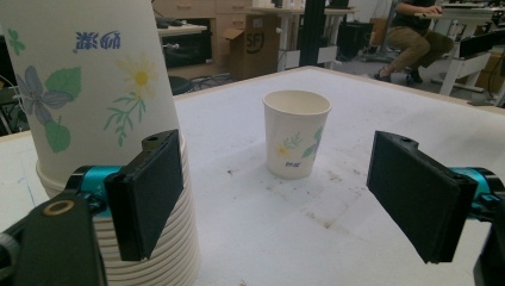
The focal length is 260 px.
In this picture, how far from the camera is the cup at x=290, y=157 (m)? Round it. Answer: 0.27 m
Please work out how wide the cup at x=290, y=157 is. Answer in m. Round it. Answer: 0.06 m
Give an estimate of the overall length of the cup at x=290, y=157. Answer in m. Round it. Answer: 0.10 m
